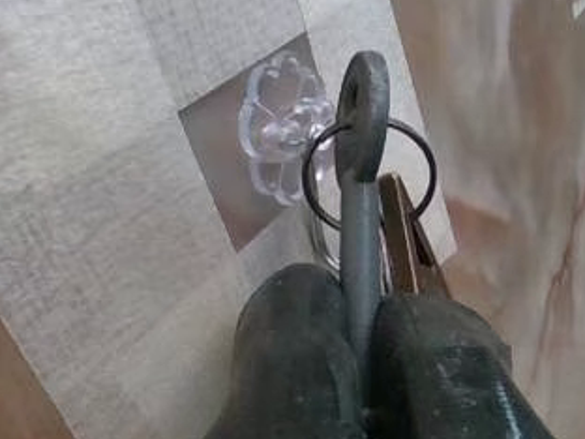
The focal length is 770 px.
Of the point at 417,379 and the point at 383,282, the one with the larger depth is the point at 383,282.
The depth at the point at 179,30 is 0.10 m.
The range from the camera to the point at 74,38 is 0.09 m.
Measured from the camera, the farther of the point at 126,432 and the point at 527,154 is the point at 527,154.
The z-distance from the camera to the point at 100,59 is 0.09 m.
Taking depth into account, the point at 126,432 and the point at 527,154 are 0.14 m apart.
Taking depth into account, the point at 179,30 and the point at 383,282 are 0.04 m apart.
